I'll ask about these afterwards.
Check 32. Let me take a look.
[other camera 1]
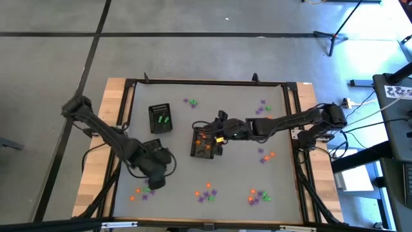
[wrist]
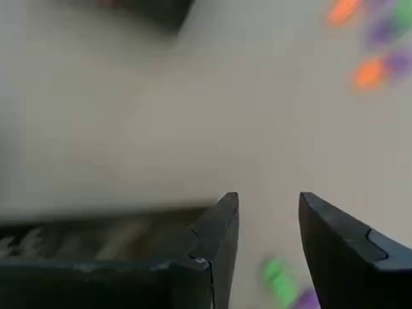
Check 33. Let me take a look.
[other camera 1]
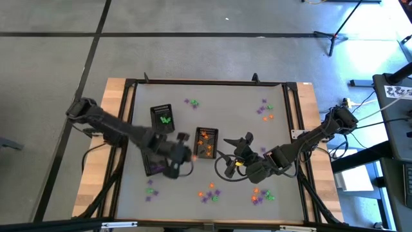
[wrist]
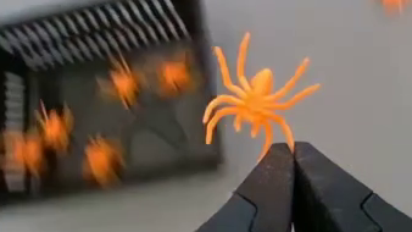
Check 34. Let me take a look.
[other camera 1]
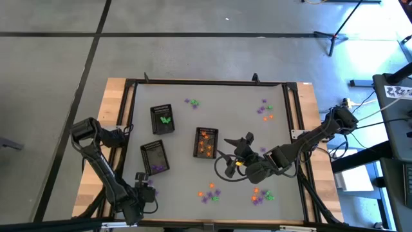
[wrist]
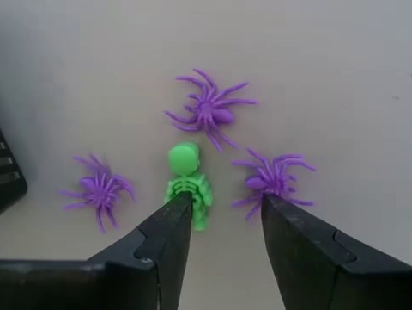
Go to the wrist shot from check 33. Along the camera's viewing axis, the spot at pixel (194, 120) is 25.7 centimeters out.
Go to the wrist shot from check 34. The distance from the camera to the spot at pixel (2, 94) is 12.2 centimeters.
